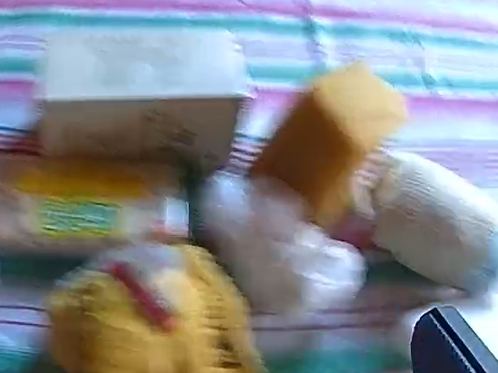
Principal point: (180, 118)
Input: Output the position of the orange sponge relative to the camera: x, y, z in mm, axes x right, y up, z backward.
Output: [59, 7, -217]
Input: Determine the vector, in mm, from the camera's origin to the white roll, with components along x right, y up, z backward.
Output: [114, -35, -224]
